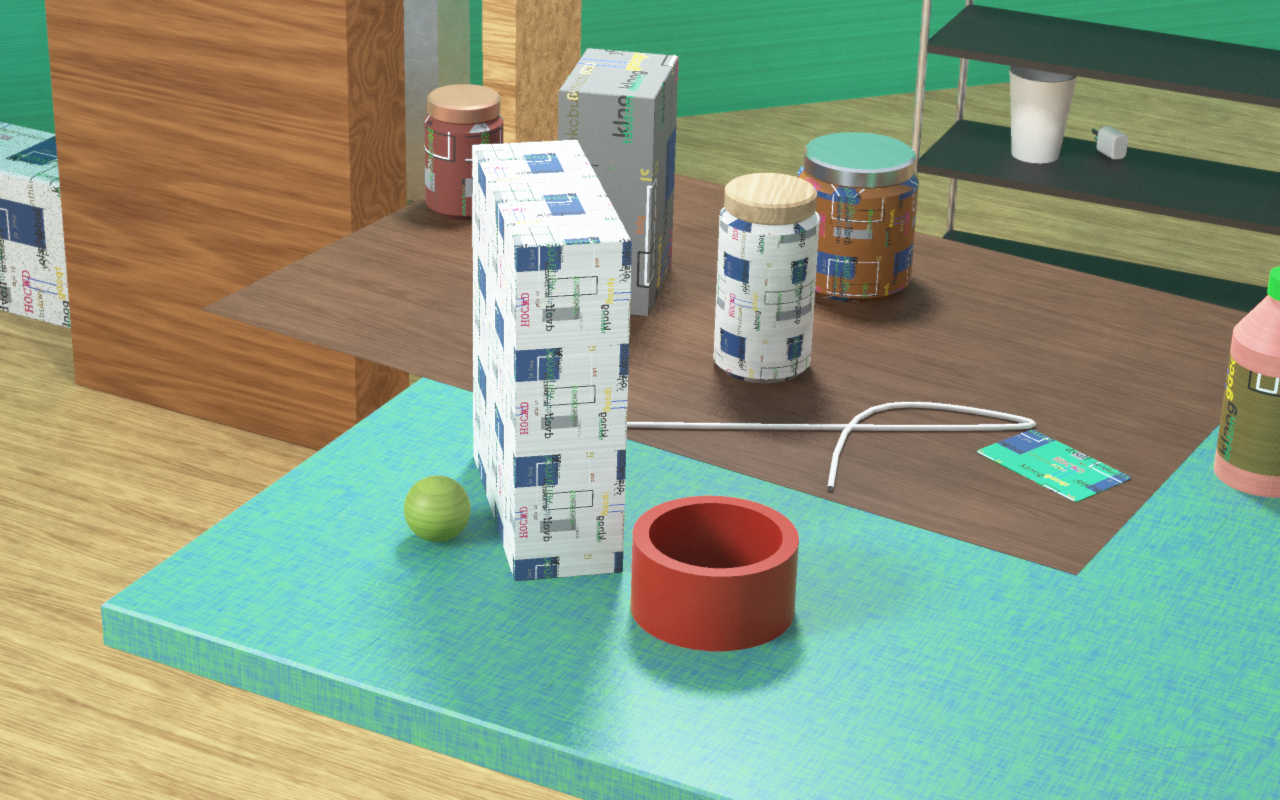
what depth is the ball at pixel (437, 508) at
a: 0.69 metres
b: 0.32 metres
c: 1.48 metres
c
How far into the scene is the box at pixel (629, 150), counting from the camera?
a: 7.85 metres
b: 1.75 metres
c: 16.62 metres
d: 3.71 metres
b
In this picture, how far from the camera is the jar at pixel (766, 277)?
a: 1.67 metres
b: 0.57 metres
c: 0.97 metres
a
